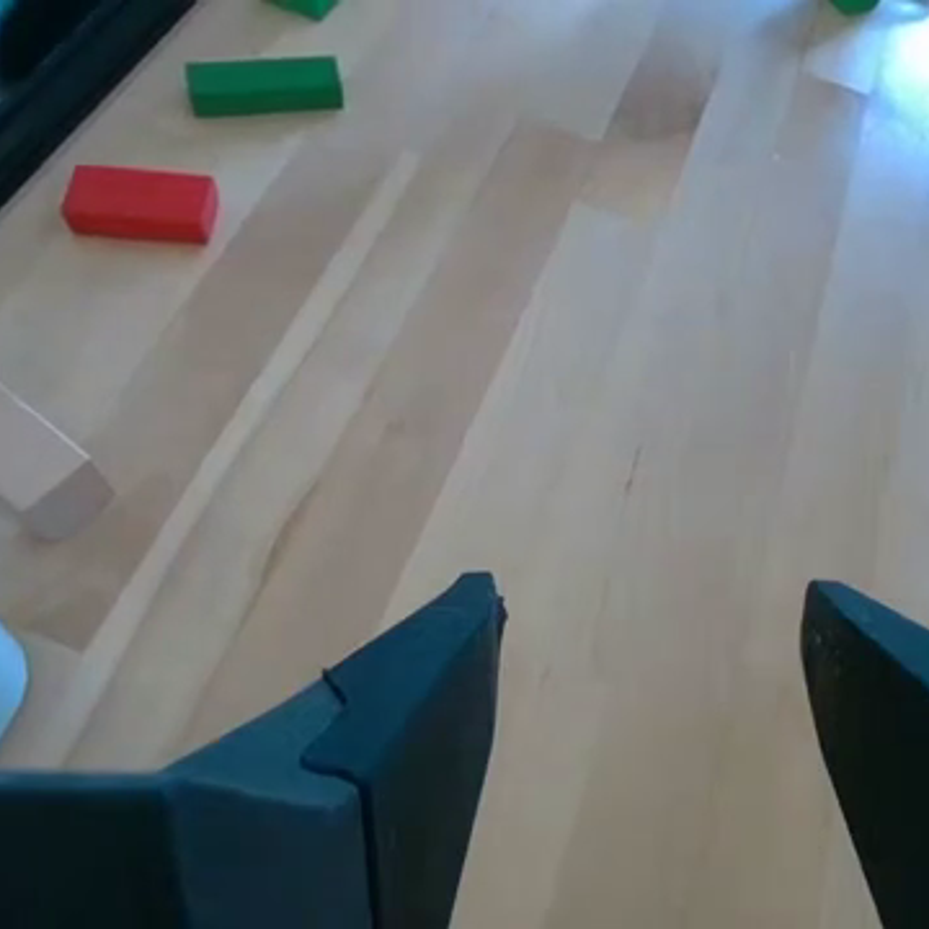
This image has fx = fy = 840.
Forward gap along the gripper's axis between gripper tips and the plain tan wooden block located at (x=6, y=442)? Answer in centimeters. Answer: Around 19.2 centimeters to go.
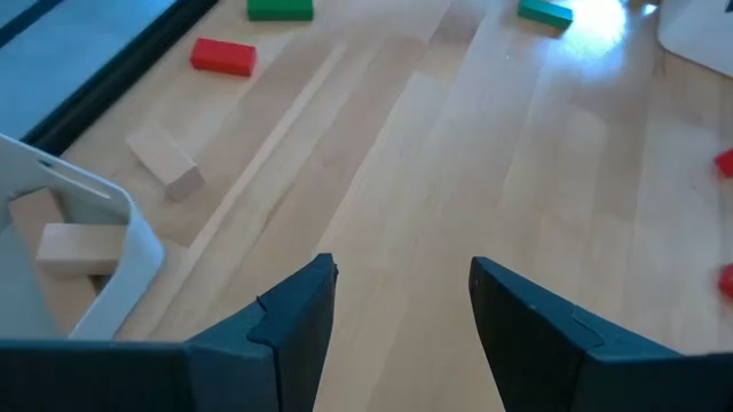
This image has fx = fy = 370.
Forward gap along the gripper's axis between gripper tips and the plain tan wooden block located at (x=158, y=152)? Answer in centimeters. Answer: Around 21.3 centimeters to go.
